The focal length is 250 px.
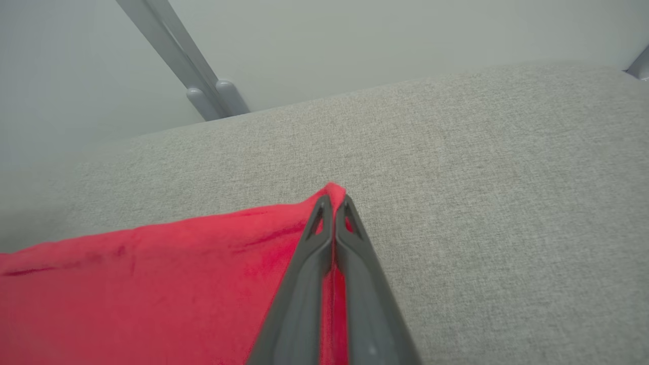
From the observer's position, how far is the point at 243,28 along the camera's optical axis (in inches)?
17.39

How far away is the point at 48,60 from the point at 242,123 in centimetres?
53.0

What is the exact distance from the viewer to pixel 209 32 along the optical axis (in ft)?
1.460

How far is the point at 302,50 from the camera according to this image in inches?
18.99

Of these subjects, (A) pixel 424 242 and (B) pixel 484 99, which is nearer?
(A) pixel 424 242

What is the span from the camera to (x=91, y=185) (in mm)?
243

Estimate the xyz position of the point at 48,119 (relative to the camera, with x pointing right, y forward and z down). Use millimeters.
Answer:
(-675, 577, -153)

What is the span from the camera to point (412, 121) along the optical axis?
21.8 cm

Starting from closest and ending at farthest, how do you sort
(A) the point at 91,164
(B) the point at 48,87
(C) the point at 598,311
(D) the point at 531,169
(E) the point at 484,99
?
(C) the point at 598,311
(D) the point at 531,169
(E) the point at 484,99
(A) the point at 91,164
(B) the point at 48,87

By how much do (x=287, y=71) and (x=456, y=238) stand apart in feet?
1.565

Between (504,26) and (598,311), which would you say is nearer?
(598,311)

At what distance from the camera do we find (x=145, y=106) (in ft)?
1.872

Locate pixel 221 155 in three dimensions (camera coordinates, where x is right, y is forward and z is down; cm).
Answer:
(-9.6, 23.3, -2.5)

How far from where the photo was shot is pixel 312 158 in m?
0.211

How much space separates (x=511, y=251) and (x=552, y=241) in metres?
0.027

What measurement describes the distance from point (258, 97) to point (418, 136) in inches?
18.03

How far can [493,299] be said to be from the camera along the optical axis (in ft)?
0.453

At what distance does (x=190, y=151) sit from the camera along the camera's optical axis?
245 mm

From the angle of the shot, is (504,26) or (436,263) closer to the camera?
(436,263)

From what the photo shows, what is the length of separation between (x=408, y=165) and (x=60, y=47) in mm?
659

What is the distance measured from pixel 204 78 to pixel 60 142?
0.492m

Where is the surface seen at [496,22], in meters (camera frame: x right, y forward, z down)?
(0.319, 0.451, -0.298)

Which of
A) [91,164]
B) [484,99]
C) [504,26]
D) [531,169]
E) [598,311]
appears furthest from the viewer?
[504,26]
